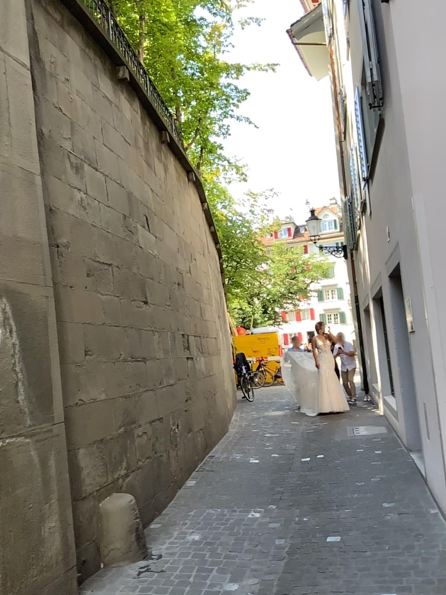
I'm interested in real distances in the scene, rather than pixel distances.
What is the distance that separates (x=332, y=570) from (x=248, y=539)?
897 mm

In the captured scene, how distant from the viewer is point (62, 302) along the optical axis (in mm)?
4237

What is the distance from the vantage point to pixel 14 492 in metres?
3.27

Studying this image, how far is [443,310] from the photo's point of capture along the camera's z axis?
4.19 m

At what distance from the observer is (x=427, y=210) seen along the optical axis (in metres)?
4.42

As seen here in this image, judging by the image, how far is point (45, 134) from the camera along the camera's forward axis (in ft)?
14.5

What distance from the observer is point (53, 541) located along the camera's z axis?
3622 mm

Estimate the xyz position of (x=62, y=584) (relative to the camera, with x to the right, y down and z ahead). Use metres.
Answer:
(-0.99, 1.75, 3.64)

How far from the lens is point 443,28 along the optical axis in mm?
4436

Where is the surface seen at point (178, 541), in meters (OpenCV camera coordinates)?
(-0.35, 1.92, 4.69)

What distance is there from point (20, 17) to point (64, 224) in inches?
56.7

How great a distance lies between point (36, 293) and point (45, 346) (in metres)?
0.34

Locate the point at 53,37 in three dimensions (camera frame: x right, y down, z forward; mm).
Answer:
(-1413, -2171, 4953)

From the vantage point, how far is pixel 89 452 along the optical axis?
14.4 ft

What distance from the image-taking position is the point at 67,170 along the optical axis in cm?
477
